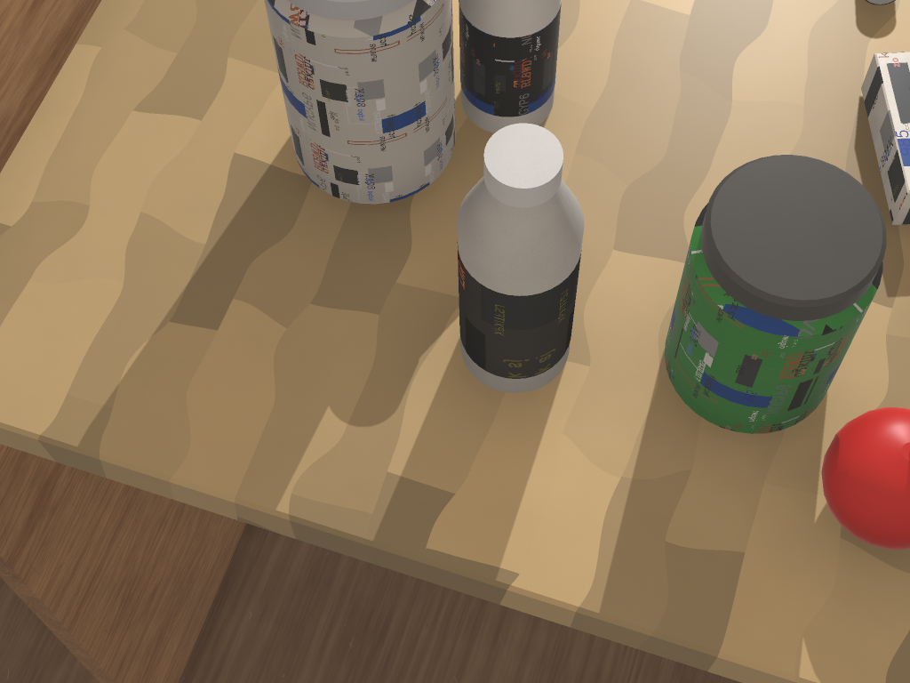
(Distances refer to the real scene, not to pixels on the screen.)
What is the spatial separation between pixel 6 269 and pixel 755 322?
1.197 ft

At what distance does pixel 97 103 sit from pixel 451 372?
9.58 inches

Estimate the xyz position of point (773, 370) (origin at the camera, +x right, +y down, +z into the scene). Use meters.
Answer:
(0.131, 0.012, 0.579)

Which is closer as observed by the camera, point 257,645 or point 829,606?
point 829,606

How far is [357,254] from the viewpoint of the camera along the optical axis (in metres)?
0.689

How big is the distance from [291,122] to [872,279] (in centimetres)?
28.3

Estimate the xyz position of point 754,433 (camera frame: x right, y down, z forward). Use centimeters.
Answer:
(13.5, 4.1, 63.4)

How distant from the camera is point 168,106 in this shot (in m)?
0.733

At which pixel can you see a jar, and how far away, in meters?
(773,292), 0.539 meters

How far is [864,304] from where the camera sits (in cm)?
55.7

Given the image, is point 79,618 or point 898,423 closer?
point 898,423

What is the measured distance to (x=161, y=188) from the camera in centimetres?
70.9

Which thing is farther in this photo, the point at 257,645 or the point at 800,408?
the point at 257,645

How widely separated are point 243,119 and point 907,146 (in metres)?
0.332

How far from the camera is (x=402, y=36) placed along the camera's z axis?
1.944 ft

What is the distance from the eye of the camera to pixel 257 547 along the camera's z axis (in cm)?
133.0

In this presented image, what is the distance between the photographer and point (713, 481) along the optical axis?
24.81 inches

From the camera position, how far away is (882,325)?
2.185ft
